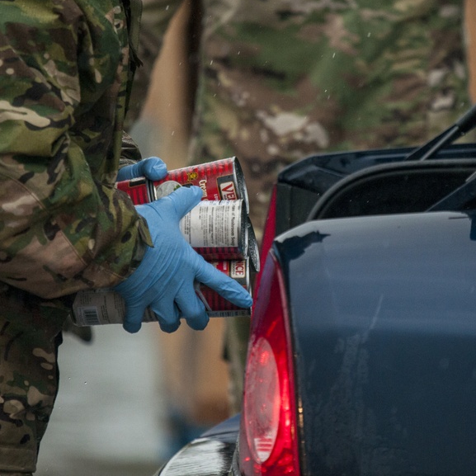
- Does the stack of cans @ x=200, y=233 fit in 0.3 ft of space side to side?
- No
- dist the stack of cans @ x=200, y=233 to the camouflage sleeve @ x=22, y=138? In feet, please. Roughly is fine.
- Roughly 1 ft
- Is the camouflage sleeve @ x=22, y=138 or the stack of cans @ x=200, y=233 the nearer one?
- The camouflage sleeve
